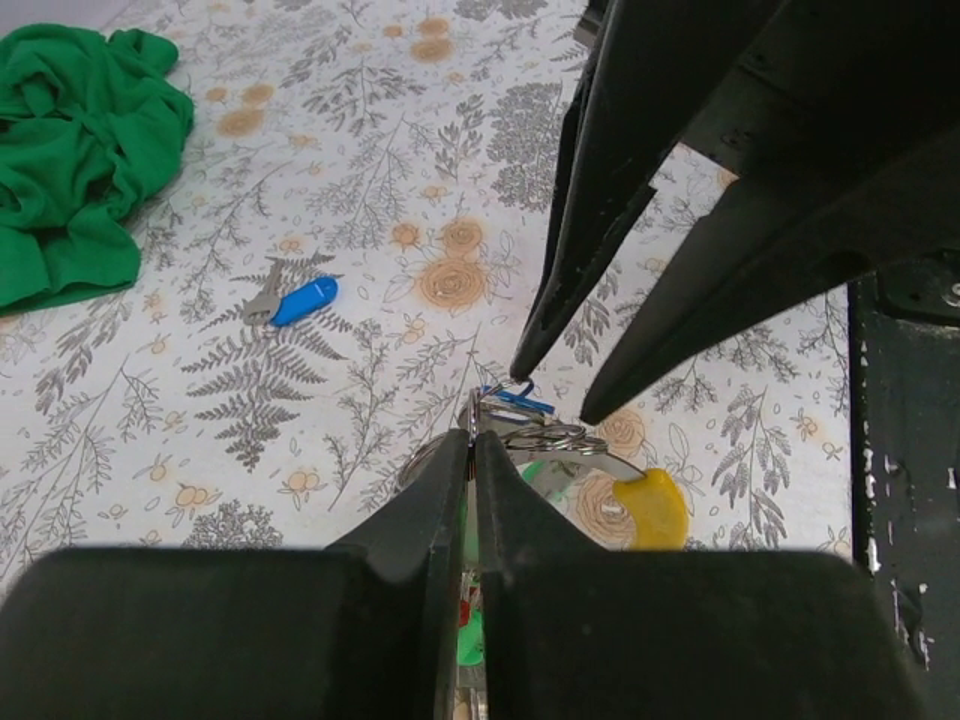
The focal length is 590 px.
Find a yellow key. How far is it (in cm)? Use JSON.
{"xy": [651, 498], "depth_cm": 16.9}
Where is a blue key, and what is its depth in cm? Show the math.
Position in the image: (318, 293)
Edge pixels: (273, 316), (336, 285)
Span in pixels = √((336 - 273)² + (316 - 285)²) = 70 px
Physical span ≈ 4.4 cm
Depth = focal length × physical span / span in pixels = 590 × 4.4 / 70 = 37.1 cm
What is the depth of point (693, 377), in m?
0.321
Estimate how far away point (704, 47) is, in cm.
8.3
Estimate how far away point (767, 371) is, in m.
0.319
